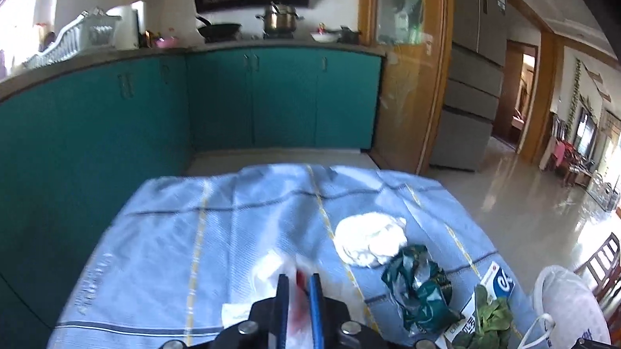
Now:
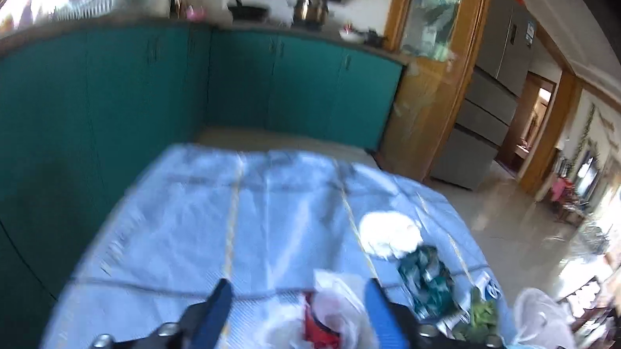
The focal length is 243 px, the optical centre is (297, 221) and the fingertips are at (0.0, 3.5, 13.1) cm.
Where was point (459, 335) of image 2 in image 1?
[461, 348]
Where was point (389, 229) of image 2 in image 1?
[365, 232]
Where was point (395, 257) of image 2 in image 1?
[379, 262]
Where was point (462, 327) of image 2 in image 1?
[465, 338]
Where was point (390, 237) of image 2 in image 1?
[367, 241]
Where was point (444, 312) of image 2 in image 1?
[441, 324]
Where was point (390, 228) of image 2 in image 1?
[366, 231]
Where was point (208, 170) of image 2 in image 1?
[175, 199]
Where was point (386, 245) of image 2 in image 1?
[366, 251]
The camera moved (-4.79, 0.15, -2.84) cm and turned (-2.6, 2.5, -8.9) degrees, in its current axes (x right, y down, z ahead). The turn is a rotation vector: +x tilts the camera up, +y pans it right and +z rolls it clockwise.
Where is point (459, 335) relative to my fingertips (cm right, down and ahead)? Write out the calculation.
Match in image 1: (461, 348)
Lens distortion: too large to triangulate
Depth by eye ≈ 17.6 cm
Right of the camera ≈ 15.6 cm
Down from the camera ≈ 10.9 cm
From the fingertips = (right, down, depth) - fingertips = (15.6, 10.9, 17.6) - (0.0, 3.5, 13.1) = (15.6, 7.4, 4.5) cm
Would closing now pinch that exact spot? no
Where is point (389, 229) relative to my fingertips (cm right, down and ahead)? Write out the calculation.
Match in image 1: (365, 232)
Lens distortion: too large to triangulate
Depth by eye ≈ 24.8 cm
Right of the camera ≈ 9.9 cm
Down from the camera ≈ 0.8 cm
From the fingertips = (right, down, depth) - fingertips = (9.9, 0.8, 24.8) - (0.0, 3.5, 13.1) = (9.9, -2.7, 11.7) cm
Would closing now pinch that exact spot? no
